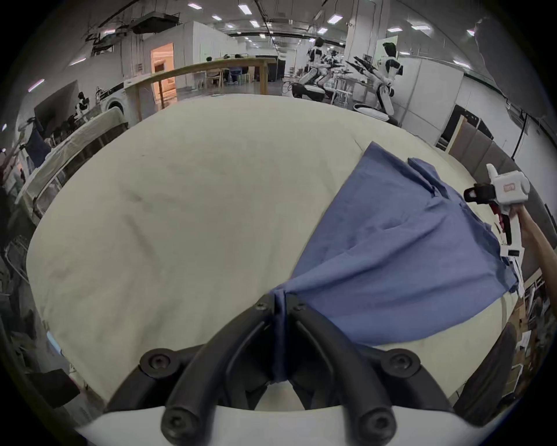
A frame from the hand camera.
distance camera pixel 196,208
Somewhere near 17.3 centimeters.
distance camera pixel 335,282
Somewhere near 12.8 centimeters.
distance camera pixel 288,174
Somewhere near 22.7 centimeters.
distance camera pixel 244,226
Somewhere near 16.3 centimeters.
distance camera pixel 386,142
Somewhere near 42.9 centimeters.
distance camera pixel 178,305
Somewhere near 10.6 centimeters.
